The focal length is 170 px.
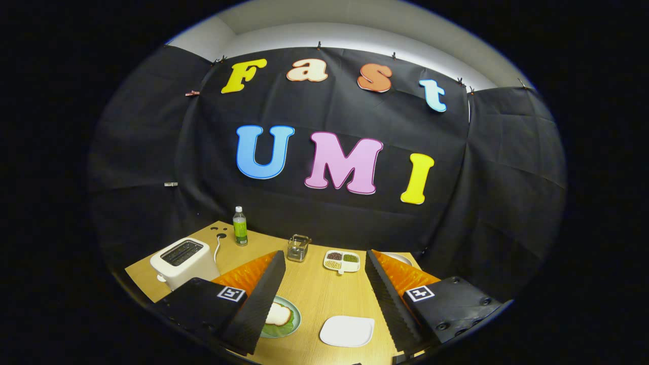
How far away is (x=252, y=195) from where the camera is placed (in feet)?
2.769

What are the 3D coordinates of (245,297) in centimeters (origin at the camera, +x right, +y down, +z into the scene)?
(-4.5, 6.7, 6.2)

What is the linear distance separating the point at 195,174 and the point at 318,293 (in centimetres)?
109.1

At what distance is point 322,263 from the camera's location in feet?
2.086

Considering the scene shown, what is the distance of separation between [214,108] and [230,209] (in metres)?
0.772

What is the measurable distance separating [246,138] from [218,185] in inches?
14.62

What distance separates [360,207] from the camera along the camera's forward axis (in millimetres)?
802

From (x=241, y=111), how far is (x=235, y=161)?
1.124 feet

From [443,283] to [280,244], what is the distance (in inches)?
31.24

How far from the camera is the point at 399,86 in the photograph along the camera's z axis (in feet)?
2.226

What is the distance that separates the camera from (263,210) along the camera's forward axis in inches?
33.49

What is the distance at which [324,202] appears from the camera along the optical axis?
0.813m

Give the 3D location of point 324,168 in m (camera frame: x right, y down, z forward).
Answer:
(-0.022, -0.113, 0.786)

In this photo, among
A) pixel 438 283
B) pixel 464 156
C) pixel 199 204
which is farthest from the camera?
pixel 199 204

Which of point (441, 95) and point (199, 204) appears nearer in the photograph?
point (441, 95)

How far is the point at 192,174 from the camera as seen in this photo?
0.856 m

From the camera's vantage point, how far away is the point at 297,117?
0.753 m

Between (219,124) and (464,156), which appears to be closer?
(464,156)

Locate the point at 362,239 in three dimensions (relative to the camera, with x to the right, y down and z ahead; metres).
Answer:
(0.173, 0.300, 0.828)

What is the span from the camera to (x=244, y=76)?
713 mm

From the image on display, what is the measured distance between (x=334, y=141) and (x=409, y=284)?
2.483ft

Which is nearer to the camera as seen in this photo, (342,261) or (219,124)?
(342,261)

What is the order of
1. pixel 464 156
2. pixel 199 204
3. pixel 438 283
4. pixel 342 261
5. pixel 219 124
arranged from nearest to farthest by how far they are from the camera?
pixel 438 283, pixel 342 261, pixel 464 156, pixel 219 124, pixel 199 204
